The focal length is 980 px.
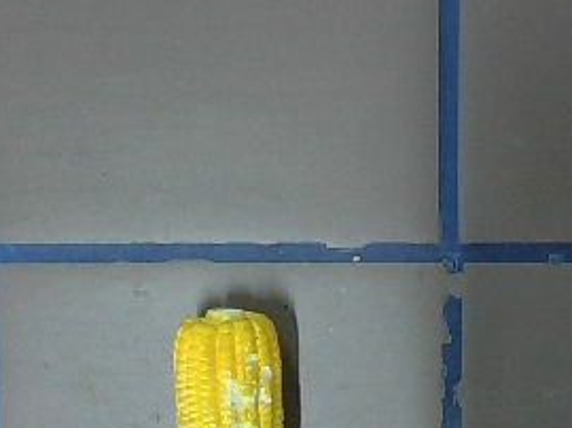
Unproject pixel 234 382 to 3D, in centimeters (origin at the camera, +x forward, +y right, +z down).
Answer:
(45.7, -2.4, 7.8)

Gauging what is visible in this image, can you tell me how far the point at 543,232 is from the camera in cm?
48.2

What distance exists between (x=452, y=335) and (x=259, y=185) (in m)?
0.123

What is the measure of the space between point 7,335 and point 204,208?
12.2 centimetres

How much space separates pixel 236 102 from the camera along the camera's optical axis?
0.494 m

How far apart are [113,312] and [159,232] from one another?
4.8cm

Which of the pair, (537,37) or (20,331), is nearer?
(537,37)

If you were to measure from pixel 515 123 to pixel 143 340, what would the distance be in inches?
8.58

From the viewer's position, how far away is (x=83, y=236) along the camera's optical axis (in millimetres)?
508

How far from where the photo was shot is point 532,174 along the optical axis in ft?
1.577

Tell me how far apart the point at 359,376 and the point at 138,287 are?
12.1 centimetres

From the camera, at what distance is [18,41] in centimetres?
50.4

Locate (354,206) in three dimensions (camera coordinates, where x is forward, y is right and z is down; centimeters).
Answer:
(49.2, 3.5, -0.4)

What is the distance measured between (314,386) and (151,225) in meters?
0.116

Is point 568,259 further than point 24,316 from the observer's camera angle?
No

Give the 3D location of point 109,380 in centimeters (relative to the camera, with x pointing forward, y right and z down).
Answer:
(51.3, -9.1, 8.6)

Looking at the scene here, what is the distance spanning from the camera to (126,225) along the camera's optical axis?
50.5 cm

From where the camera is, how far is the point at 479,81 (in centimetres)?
48.0

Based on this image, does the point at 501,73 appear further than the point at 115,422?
No

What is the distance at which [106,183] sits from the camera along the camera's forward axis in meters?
0.505

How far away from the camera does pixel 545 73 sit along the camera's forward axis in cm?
47.7
